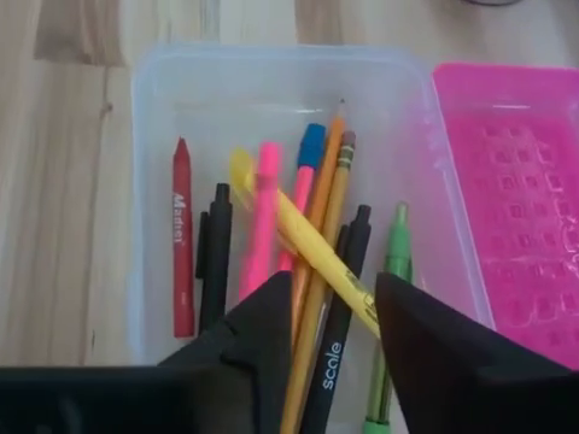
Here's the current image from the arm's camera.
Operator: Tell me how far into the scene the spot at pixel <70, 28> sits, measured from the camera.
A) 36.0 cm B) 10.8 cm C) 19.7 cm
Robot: C
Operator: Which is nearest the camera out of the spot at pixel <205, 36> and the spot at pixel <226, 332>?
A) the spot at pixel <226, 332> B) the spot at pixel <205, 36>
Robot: A
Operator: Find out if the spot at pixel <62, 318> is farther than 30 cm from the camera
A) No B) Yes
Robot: A
